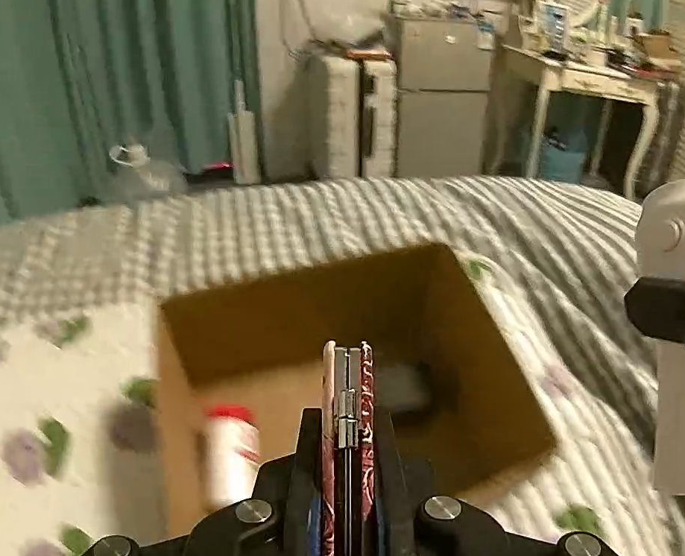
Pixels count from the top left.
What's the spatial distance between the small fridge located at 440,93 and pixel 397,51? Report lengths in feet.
~0.8 feet

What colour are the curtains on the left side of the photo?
Teal green

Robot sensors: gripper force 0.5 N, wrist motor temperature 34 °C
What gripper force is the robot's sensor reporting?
0.5 N

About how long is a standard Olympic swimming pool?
A standard Olympic swimming pool is 50 metres long.

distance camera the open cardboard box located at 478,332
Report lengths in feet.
~1.0 feet

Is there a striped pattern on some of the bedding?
Yes, some of the bedding is striped.

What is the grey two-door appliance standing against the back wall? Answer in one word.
Fridge

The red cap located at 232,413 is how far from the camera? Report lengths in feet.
~1.0 feet

